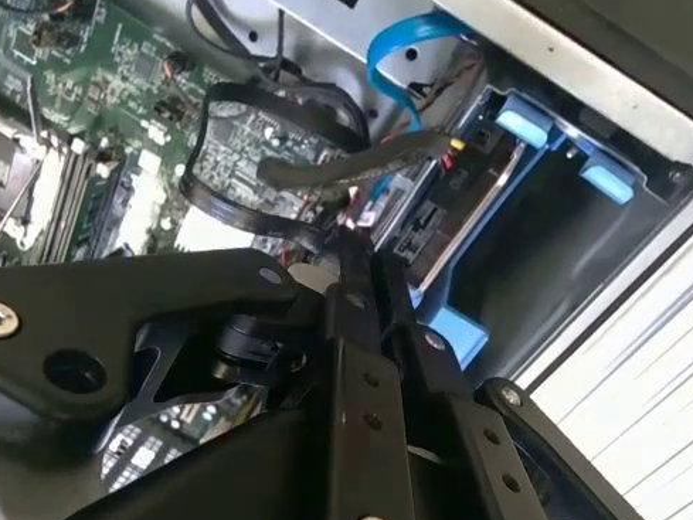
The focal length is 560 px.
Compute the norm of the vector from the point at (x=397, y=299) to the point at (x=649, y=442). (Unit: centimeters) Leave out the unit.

34.0

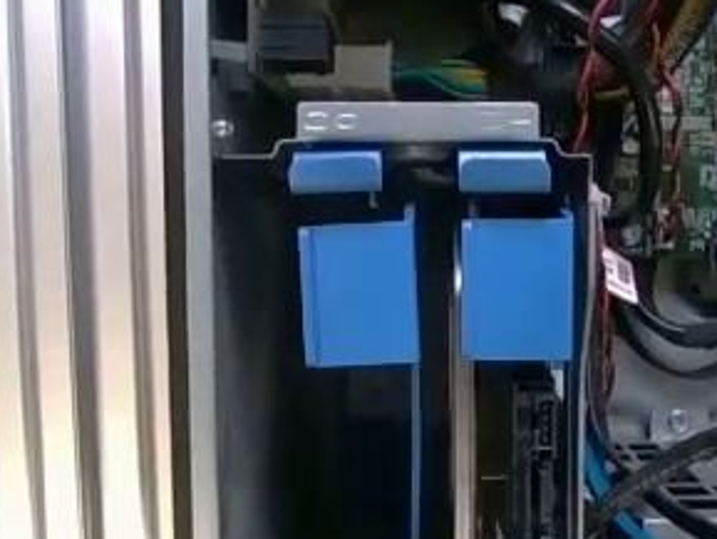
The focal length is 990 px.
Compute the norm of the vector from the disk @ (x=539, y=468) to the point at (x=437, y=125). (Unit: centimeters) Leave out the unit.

6.8

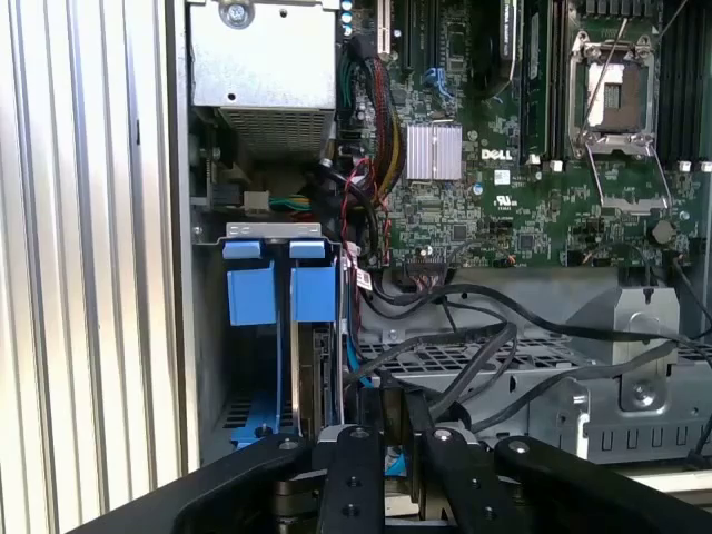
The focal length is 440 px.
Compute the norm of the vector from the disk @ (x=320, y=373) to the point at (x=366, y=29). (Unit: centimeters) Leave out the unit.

26.0

